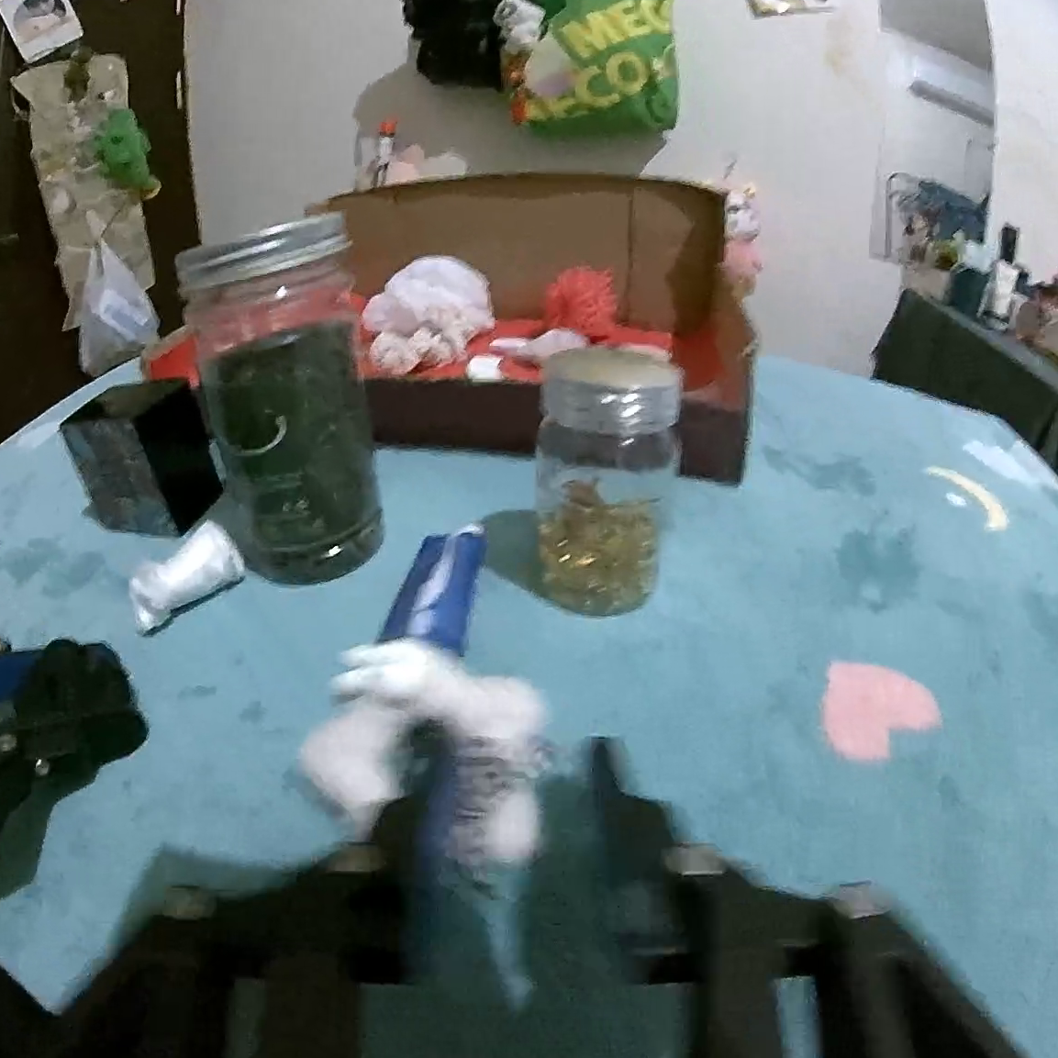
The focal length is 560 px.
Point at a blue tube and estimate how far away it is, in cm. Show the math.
Position in the image: (436, 591)
Opposite edges: (405, 578), (476, 593)
Size in the image = sqrt((476 - 405)^2 + (593 - 578)^2) = 73 px
True size ≈ 2.4 cm
Distance from the camera = focal length * true size / size in the image = 560 * 2.4 / 73 = 18.4 cm
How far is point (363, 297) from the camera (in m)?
0.467
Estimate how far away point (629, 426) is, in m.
0.143
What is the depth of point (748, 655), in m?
0.170
